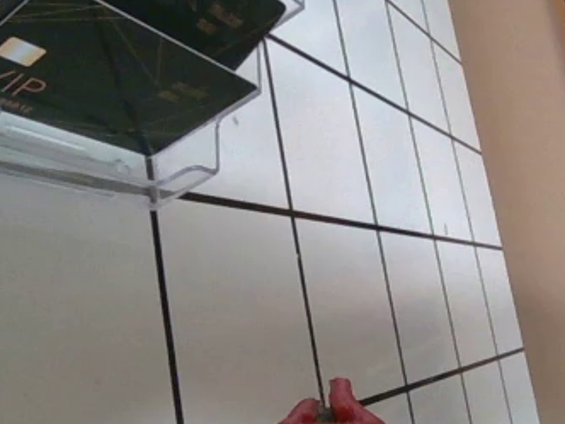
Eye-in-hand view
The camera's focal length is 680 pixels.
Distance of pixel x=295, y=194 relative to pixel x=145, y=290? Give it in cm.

My estimate is 12.6 cm.

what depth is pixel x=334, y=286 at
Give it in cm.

Roughly 35.9 cm from the viewpoint.

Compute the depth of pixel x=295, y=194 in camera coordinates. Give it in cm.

Approximately 34.9 cm.

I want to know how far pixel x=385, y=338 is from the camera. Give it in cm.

Roughly 39.6 cm from the viewpoint.

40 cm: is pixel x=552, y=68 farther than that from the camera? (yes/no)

Yes

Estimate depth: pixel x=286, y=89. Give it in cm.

About 37.0 cm.

